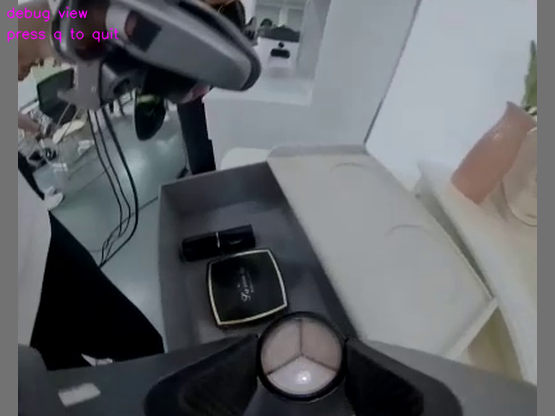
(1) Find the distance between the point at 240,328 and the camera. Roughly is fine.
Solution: 6 inches.
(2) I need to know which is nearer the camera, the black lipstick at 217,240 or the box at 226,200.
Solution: The black lipstick.
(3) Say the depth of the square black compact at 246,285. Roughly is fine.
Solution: 6 inches.
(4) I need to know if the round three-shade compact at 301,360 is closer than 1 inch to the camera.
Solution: Nope.
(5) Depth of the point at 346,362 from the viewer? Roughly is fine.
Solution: 3 inches.
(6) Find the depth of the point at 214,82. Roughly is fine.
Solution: 4 inches.
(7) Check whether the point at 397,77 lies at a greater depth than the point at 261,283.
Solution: Yep.
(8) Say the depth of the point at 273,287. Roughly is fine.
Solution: 6 inches.
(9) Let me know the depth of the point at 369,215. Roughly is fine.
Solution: 7 inches.
